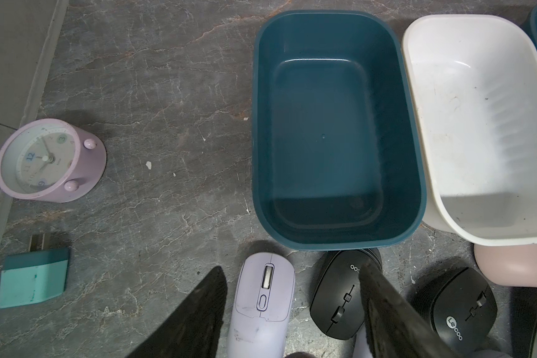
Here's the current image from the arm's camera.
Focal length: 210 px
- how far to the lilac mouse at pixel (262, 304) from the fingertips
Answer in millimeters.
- 130 millimetres
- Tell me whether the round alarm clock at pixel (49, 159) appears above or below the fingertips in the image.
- above
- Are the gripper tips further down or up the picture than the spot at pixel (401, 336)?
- up
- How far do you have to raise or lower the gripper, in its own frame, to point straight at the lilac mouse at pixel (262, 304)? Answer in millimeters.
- 113 millimetres down
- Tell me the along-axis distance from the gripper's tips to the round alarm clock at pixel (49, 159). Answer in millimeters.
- 145 millimetres
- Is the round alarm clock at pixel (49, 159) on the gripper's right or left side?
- left
